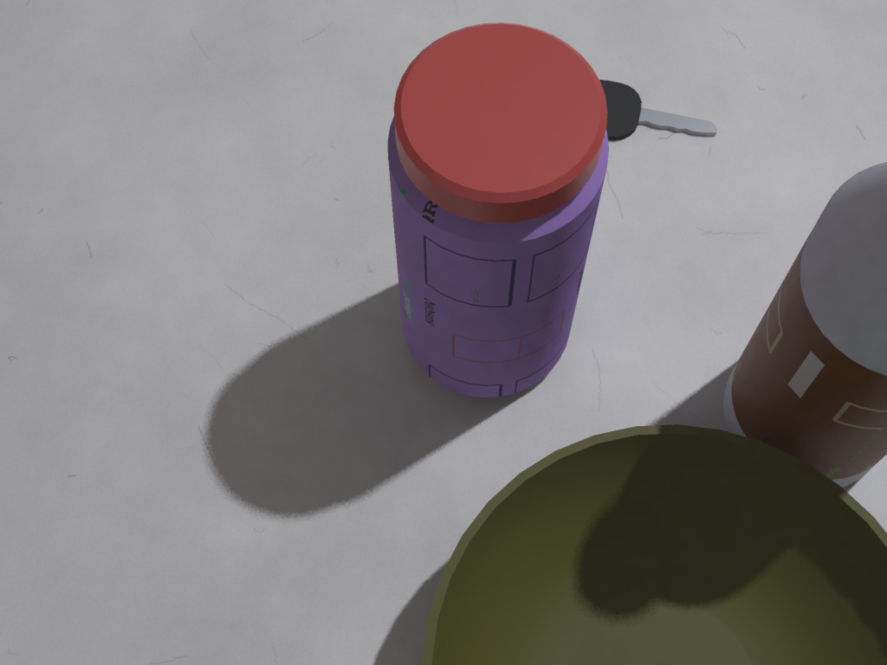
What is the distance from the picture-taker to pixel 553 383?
462mm

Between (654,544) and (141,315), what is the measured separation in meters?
0.21

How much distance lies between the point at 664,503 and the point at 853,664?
0.08m

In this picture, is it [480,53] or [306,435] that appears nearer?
[480,53]

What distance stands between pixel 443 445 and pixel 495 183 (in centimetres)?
14.9

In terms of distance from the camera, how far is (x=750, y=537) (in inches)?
16.60

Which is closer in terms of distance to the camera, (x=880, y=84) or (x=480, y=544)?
(x=480, y=544)

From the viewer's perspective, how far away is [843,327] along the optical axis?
1.115 feet

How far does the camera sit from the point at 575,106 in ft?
1.11

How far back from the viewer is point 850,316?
33.4 centimetres

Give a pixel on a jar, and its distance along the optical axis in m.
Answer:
[494, 202], 0.328 m

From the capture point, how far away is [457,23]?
528 millimetres

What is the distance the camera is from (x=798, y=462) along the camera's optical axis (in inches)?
15.74

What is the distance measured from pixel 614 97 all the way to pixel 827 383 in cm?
18.6

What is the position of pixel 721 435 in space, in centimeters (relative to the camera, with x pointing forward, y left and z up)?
(40.4, -9.0, -3.3)

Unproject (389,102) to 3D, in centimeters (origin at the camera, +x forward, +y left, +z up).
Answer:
(51.2, 2.2, 9.5)

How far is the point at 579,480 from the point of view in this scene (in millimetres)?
413

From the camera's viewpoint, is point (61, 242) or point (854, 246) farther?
point (61, 242)
